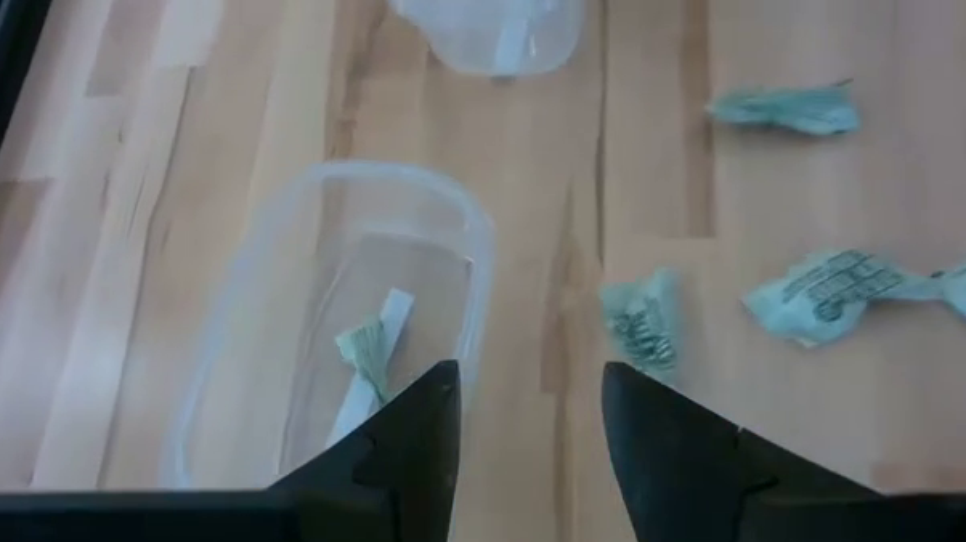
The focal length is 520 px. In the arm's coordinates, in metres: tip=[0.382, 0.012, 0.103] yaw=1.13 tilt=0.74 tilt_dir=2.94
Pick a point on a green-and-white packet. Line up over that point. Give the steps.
Green-and-white packet: at (639, 303)
Going straight down, the gripper lands at: (567, 433)
Offset right in the image ≈ 0.030 m
Offset up in the image ≈ 0.045 m
Image right, in the arm's axes = (cos(yaw), sin(yaw)) = (cos(1.13), sin(1.13)) = (0.427, 0.904)
Image up, in the arm's axes = (-sin(yaw), cos(yaw)) = (-0.904, 0.427)
Move = offset right × image right + offset up × image up = 0.030 × (0.427, 0.904) + 0.045 × (-0.904, 0.427) = (-0.028, 0.046) m
Target = tip + move = (0.382, 0.012) + (-0.028, 0.046) = (0.354, 0.058) m
Distance to move = √((-0.028)² + 0.046²) = 0.054 m
Already lined up (within 0.02 m)? 0.054 ≥ 0.02, so no
